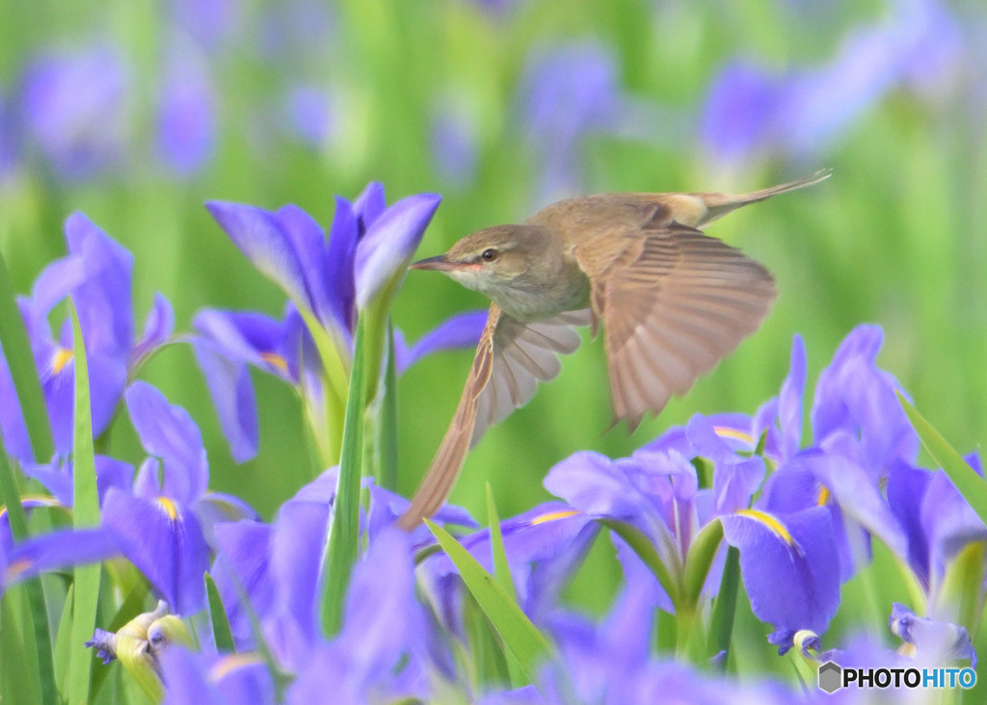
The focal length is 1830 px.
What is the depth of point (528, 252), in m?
0.871
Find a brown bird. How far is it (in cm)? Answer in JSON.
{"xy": [591, 285], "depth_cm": 81.0}
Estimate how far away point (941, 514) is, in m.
0.658
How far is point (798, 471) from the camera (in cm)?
66.5
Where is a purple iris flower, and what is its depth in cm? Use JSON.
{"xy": [317, 290], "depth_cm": 75.1}
